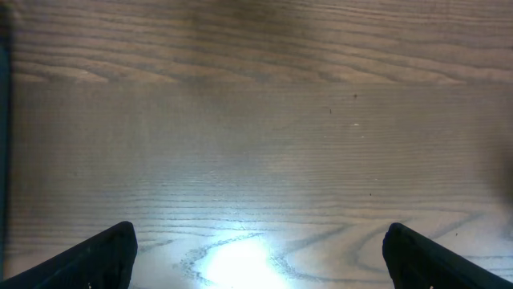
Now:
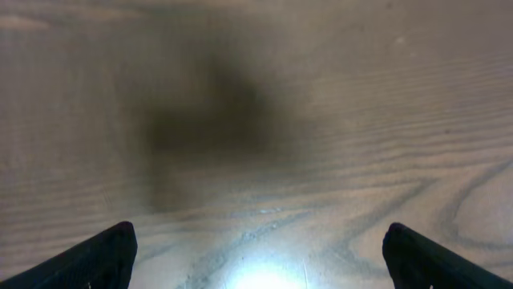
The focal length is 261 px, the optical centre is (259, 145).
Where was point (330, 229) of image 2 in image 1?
[276, 245]
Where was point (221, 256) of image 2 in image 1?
[204, 251]
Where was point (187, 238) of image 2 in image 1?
[184, 237]
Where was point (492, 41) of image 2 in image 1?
[422, 134]
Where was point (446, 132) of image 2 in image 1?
[370, 194]
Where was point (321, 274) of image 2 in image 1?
[264, 271]
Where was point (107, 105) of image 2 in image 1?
[141, 143]
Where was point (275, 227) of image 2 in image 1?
[241, 239]
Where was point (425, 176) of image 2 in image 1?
[347, 221]
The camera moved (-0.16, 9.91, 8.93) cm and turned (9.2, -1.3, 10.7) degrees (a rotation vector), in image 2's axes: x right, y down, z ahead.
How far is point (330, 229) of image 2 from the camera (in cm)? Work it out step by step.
Match in image 1: (276, 245)
Lens distortion: small
Without the rotation = (276, 245) rotated by (-9.2, 1.3, -10.7) degrees = (307, 291)
Disparity in y = 291 - 229 = 62 px
Pixels from centre = 291 - 145 = 146 px
Depth = (focal length × move down - pixels from centre × move ahead) / disparity = (261 × 9.91 - 146 × 8.93) / 62 = (2586.51 - 1303.78) / 62 = 1282.73 / 62 = 20.7 cm
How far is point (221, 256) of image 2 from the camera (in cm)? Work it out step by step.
Match in image 1: (204, 251)
Lens distortion: small
Without the rotation = (204, 251) rotated by (-9.2, 1.3, -10.7) degrees = (232, 312)
Disparity in y = 312 - 256 = 56 px
Pixels from centre = 312 - 145 = 167 px
Depth = (focal length × move down - pixels from centre × move ahead) / disparity = (261 × 9.91 - 167 × 8.93) / 56 = (2586.51 - 1491.31) / 56 = 1095.2 / 56 = 19.6 cm
